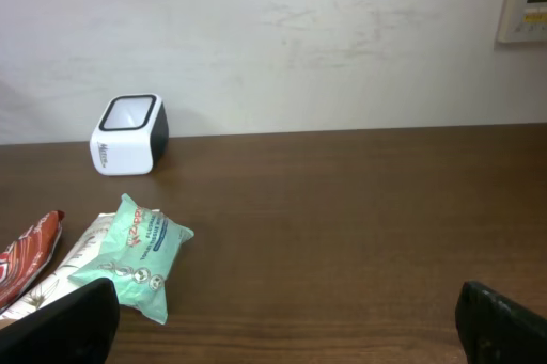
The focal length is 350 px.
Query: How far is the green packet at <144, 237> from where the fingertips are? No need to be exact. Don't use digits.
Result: twenty-six centimetres
